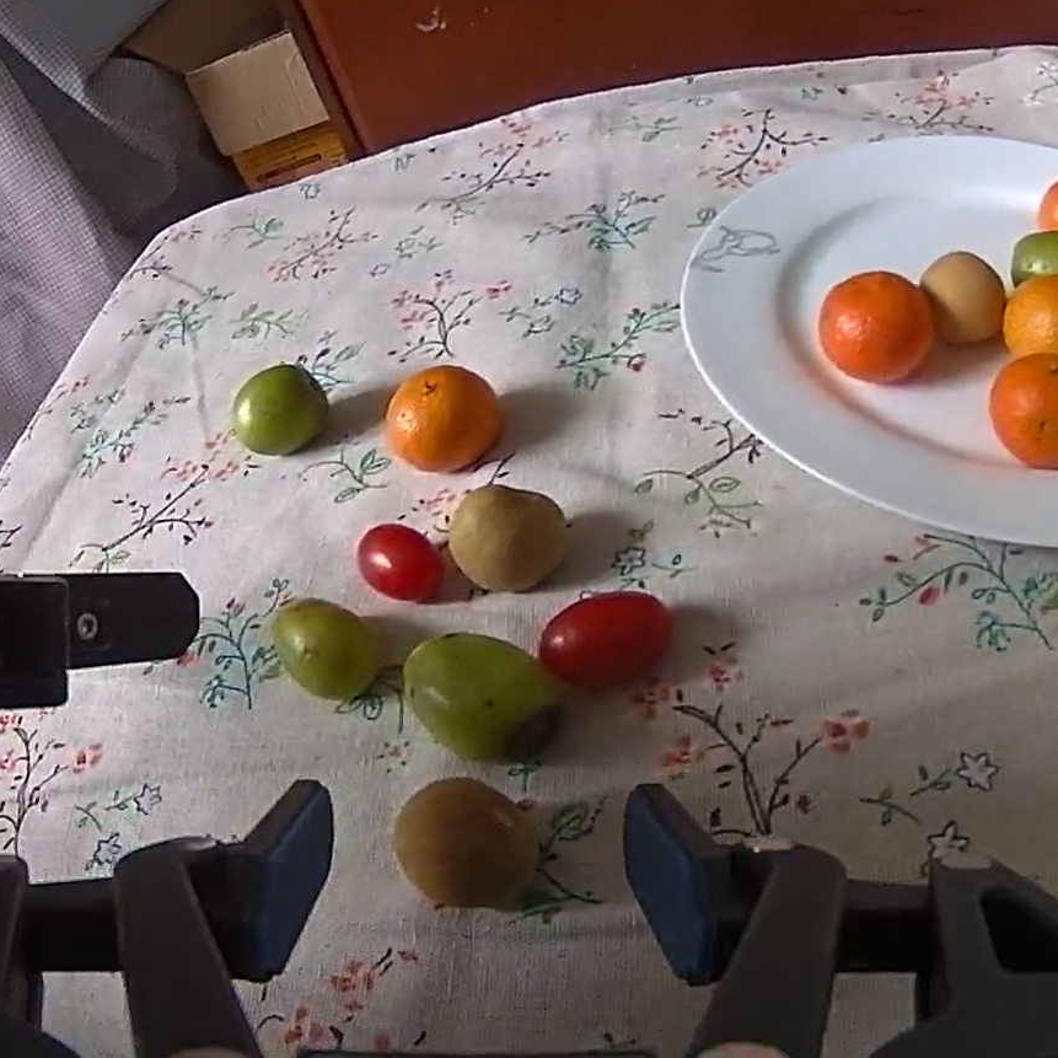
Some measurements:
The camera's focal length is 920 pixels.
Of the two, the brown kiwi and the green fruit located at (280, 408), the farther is the green fruit.
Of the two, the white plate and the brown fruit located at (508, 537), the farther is the white plate.
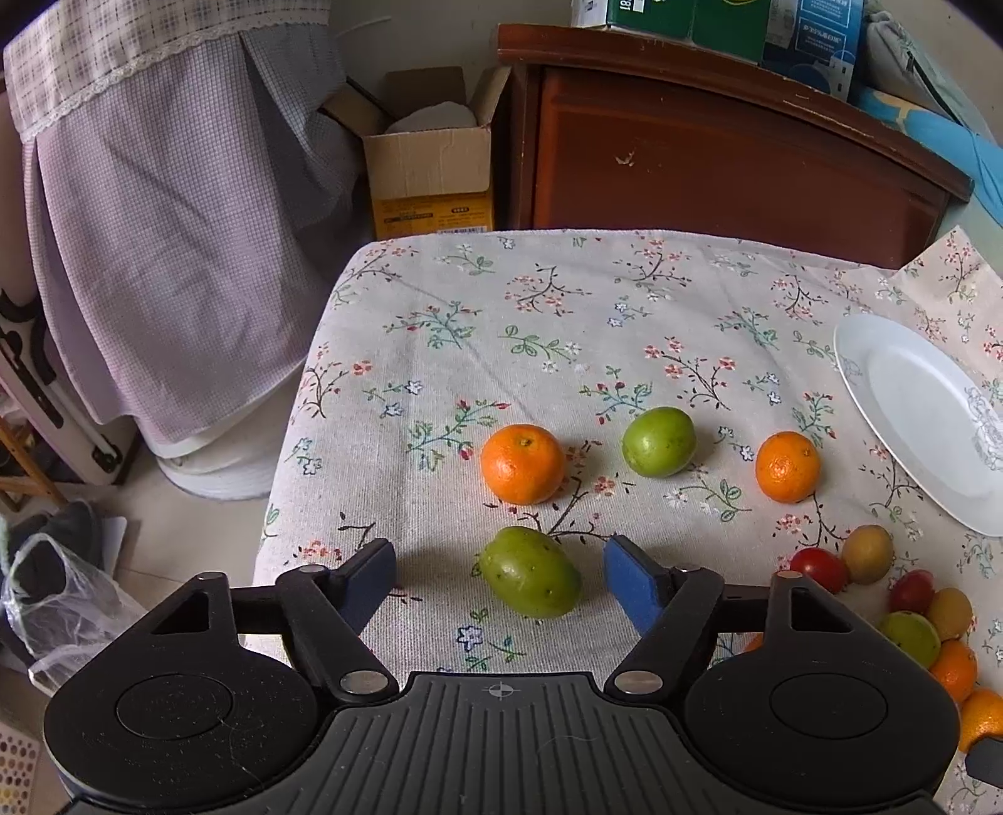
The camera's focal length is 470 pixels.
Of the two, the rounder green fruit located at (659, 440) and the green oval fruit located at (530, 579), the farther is the rounder green fruit.
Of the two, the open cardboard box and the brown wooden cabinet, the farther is the open cardboard box.
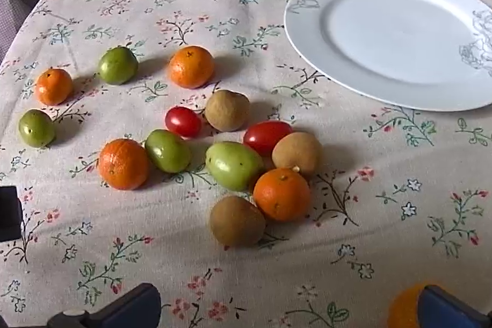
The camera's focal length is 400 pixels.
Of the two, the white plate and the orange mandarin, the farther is the white plate.
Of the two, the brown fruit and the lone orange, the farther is the brown fruit.
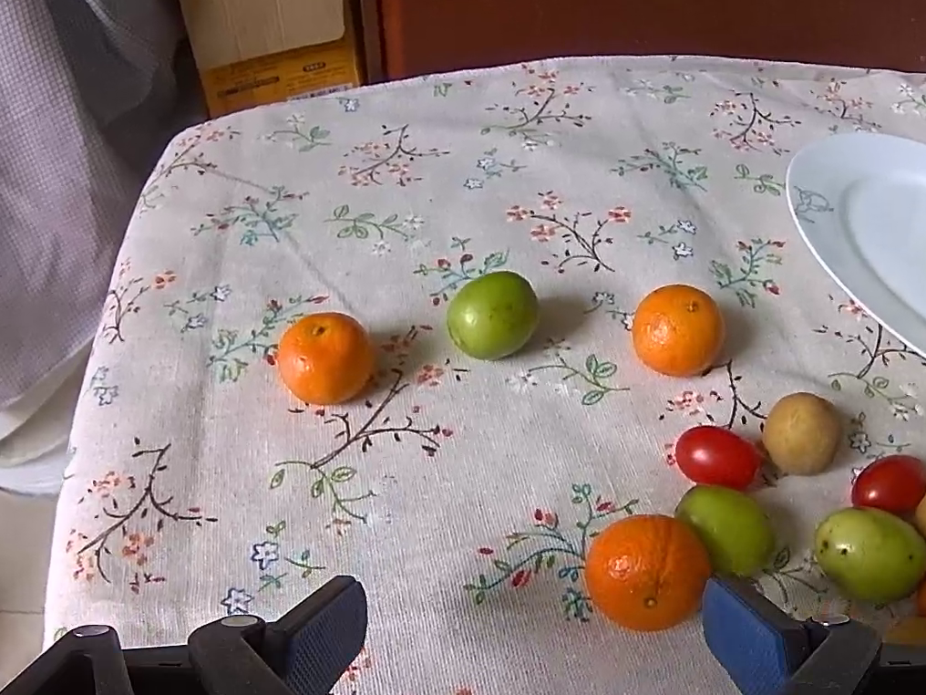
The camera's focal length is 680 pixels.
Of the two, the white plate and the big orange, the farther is the white plate.
